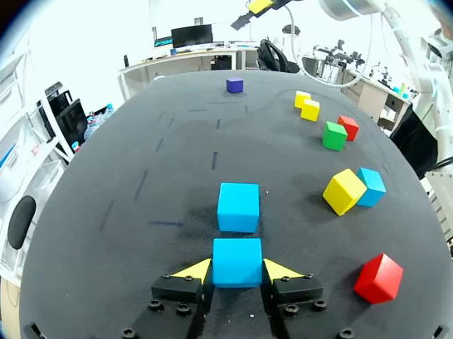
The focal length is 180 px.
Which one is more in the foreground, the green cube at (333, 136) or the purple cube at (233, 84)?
green cube
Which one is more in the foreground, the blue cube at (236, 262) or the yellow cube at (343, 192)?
blue cube
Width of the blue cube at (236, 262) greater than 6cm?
no
